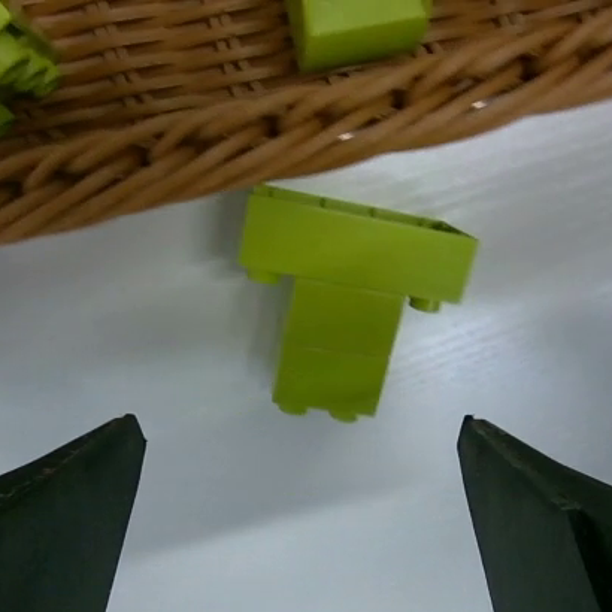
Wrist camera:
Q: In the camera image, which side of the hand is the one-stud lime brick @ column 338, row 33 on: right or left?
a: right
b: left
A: a
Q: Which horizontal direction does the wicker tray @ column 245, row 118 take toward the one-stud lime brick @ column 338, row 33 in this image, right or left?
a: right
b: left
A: a
